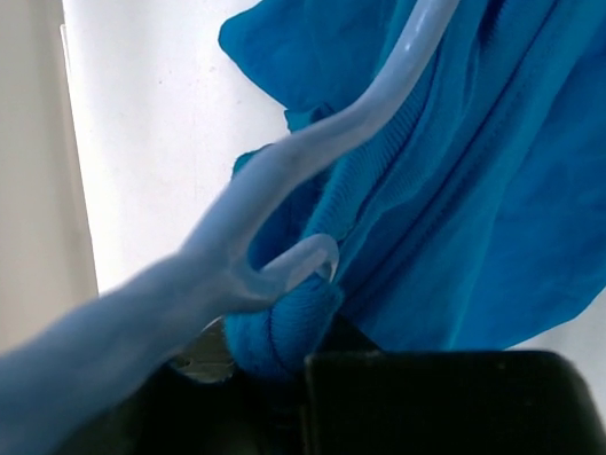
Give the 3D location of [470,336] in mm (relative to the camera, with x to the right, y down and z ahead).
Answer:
(98, 64, 262)

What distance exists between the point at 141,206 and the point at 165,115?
106 millimetres

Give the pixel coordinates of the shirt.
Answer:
[510,154]

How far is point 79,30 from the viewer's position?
45.8 cm

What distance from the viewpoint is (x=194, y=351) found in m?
0.08

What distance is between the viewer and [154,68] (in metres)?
0.41

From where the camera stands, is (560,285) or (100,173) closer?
(560,285)

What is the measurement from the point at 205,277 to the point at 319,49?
255mm

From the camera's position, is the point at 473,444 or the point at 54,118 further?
the point at 54,118

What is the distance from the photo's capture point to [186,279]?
7.8cm

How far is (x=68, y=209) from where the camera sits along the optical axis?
21.64 inches

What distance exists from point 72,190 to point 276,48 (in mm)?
350

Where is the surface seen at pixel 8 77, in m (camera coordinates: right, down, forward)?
(-0.311, -0.159, 0.472)

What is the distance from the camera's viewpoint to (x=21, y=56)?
47.9 cm

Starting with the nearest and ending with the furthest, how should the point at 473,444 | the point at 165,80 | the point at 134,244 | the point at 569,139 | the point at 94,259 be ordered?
the point at 473,444
the point at 569,139
the point at 165,80
the point at 134,244
the point at 94,259

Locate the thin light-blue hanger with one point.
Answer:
(395, 75)

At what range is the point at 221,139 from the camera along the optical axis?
385 mm

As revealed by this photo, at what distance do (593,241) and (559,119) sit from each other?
6.7cm

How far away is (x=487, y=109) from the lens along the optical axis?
0.557 ft
